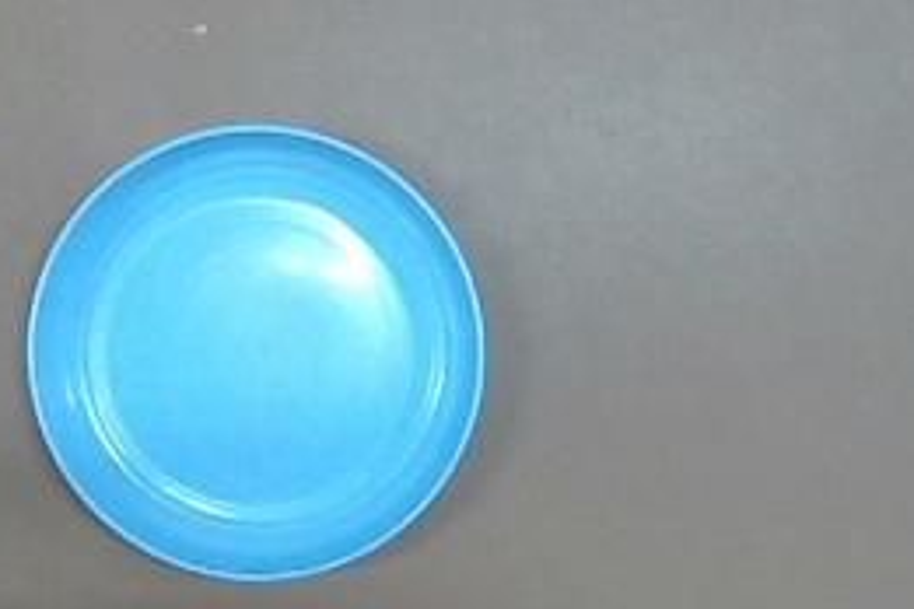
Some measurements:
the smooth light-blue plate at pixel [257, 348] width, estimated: 19.8 cm
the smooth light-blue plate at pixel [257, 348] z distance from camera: 59.9 cm
